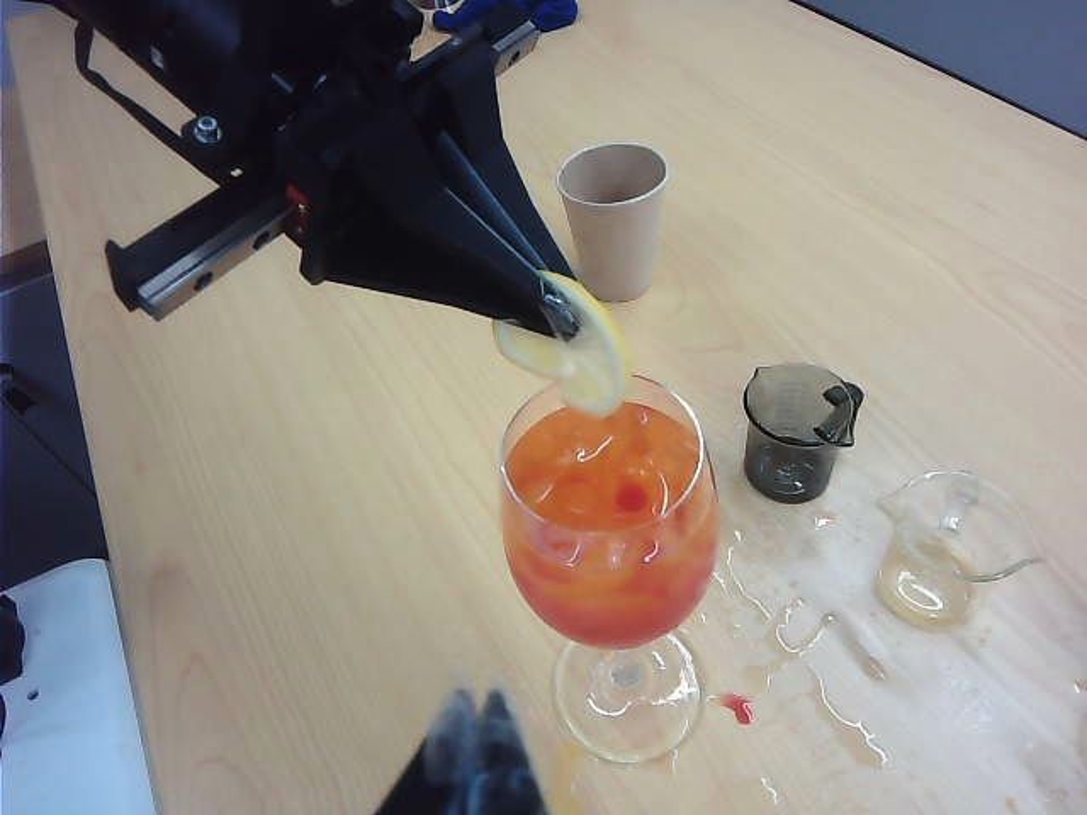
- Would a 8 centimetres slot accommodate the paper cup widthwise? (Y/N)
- Y.
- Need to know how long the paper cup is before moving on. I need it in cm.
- Approx. 10.9 centimetres.
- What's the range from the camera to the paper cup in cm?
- Approx. 55.8 centimetres.
